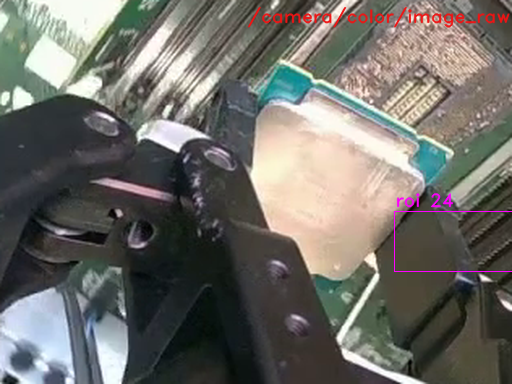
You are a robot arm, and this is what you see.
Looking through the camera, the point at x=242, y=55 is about 20 cm away.
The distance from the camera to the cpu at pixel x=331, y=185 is 15 cm.
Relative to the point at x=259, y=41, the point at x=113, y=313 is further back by 6 cm.
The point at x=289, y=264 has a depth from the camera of 9 cm.
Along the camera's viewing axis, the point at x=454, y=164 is 21 cm out.
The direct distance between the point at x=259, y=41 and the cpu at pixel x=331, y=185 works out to 7 cm.
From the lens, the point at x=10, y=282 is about 10 cm away.
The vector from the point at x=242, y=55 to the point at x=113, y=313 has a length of 12 cm.
